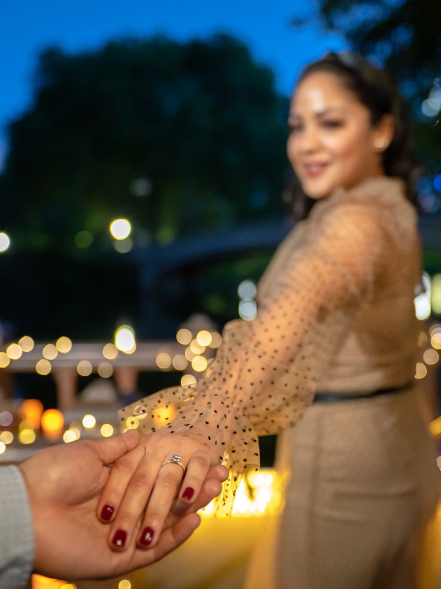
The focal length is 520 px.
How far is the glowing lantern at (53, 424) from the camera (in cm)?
412.9
